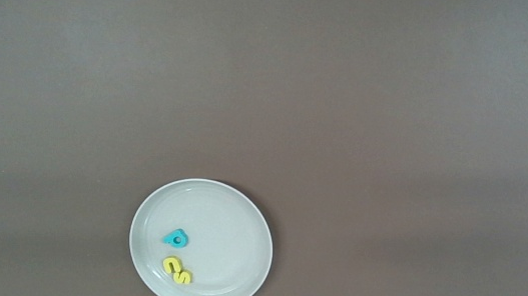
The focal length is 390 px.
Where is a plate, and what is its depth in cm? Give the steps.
Pixel: (198, 221)
Endpoints: (129, 245), (272, 245)
Apparent span = 272 - 129 = 143 px
Actual span ≈ 19.7 cm
Depth = focal length * actual span / apparent span = 390 * 19.7 / 143 = 53.7 cm
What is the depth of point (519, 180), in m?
0.536
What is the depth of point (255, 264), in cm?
55.8
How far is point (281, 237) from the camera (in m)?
0.558
